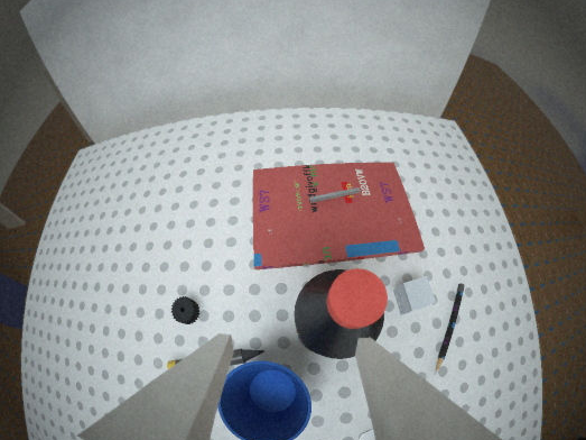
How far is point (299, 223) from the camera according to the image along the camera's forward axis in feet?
1.109

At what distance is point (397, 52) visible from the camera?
1.387ft

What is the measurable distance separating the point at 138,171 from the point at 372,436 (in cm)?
59.1

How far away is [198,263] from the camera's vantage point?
0.324 meters

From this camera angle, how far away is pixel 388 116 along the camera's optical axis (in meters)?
0.484

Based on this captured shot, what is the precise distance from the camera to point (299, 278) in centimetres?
31.0

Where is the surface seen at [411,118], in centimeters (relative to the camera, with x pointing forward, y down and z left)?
(48.4, -24.0, -27.0)

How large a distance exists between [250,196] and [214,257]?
11.0 cm

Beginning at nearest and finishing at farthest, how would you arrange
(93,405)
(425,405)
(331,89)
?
(425,405)
(93,405)
(331,89)

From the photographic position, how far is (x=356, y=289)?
0.376 ft

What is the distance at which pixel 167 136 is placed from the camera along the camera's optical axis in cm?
46.9

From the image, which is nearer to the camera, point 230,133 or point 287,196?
point 287,196

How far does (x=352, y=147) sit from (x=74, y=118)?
2.645m

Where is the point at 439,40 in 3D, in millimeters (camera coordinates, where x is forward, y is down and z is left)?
(375, -414, -320)

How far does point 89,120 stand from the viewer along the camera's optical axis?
0.495 metres

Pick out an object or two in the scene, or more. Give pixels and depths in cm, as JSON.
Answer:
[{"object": "bottle", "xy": [349, 306], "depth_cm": 11.0}, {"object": "gear", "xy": [185, 310], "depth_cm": 27.2}, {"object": "cup", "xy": [264, 404], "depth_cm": 22.8}, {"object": "book", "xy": [331, 220], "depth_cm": 34.0}, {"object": "pen", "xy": [450, 326], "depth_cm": 25.8}, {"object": "block", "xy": [414, 295], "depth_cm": 25.8}]

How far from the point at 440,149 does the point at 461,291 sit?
30.4cm
